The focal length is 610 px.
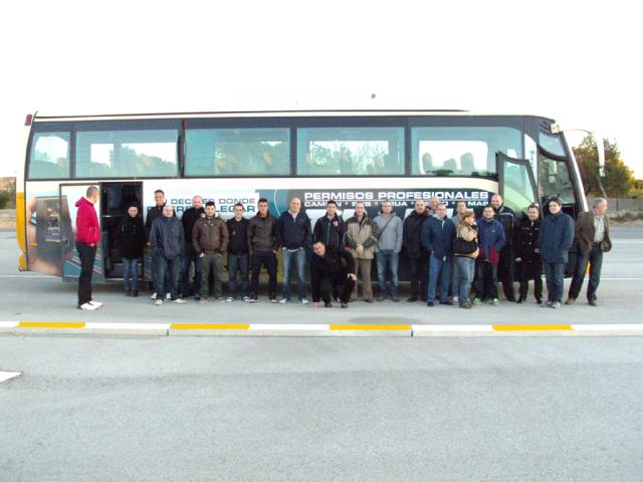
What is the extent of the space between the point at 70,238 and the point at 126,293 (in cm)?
145

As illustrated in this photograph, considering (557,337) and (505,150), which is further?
(505,150)

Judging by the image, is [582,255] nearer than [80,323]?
No

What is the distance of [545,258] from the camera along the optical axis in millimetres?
10086

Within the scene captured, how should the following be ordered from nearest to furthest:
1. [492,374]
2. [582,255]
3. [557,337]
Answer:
1. [492,374]
2. [557,337]
3. [582,255]

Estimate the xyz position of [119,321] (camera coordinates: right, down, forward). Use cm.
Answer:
(-295, 118, 895)

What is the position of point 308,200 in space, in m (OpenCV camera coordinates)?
(-0.22, -0.73, 10.97)

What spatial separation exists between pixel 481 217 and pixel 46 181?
26.2 ft

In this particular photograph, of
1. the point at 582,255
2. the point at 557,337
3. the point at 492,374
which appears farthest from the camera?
the point at 582,255

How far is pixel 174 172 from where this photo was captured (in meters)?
11.2

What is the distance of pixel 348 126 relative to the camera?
10.9m

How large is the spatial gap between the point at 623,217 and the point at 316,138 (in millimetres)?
41306

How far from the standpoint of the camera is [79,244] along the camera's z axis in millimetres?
9688

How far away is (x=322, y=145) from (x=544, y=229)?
405 cm

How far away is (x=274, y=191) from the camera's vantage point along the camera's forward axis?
36.0 ft

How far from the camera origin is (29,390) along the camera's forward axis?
5801 mm

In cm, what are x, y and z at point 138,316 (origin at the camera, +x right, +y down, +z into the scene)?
(-282, 117, 942)

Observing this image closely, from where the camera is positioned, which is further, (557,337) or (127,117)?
(127,117)

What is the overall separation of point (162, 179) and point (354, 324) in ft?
15.7

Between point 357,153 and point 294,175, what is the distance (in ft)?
3.87

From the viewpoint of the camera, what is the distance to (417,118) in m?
10.9

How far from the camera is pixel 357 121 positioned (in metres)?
10.9

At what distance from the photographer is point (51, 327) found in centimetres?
838
